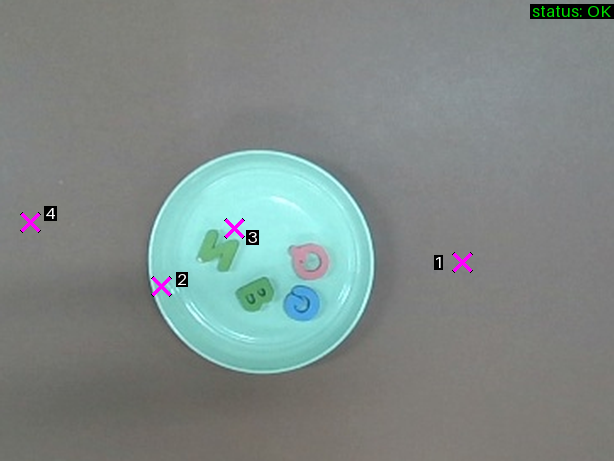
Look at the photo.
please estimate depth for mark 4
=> 60.8 cm
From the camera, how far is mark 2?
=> 58.3 cm
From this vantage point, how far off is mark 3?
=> 59.7 cm
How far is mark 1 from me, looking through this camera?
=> 59.4 cm
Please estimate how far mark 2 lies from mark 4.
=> 13.8 cm
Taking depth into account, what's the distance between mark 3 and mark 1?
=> 20.9 cm
